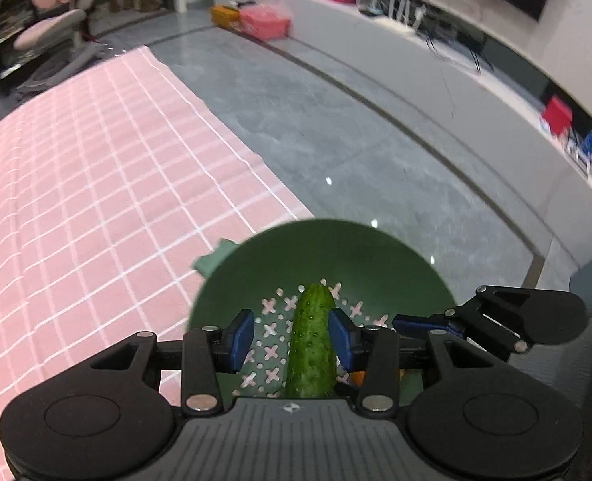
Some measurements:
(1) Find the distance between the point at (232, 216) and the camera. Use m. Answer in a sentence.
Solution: Measured from the camera, the point at (232, 216) is 0.313 meters away.
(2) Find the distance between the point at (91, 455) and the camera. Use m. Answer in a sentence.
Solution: Measured from the camera, the point at (91, 455) is 0.035 meters away.
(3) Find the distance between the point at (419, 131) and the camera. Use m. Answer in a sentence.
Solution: Measured from the camera, the point at (419, 131) is 1.139 meters away.
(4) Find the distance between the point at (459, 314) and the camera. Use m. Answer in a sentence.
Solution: Measured from the camera, the point at (459, 314) is 0.156 meters away.
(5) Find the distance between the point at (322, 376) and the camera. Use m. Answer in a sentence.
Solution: Measured from the camera, the point at (322, 376) is 0.192 meters away.
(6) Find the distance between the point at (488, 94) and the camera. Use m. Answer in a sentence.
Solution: Measured from the camera, the point at (488, 94) is 0.919 meters away.
